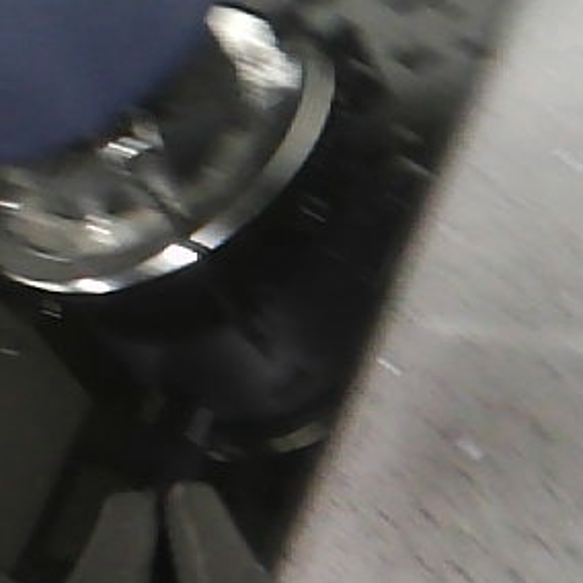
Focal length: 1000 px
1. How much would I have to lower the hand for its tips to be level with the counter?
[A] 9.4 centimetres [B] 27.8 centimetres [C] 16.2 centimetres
[C]
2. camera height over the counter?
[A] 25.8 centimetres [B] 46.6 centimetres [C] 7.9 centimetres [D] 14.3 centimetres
[A]
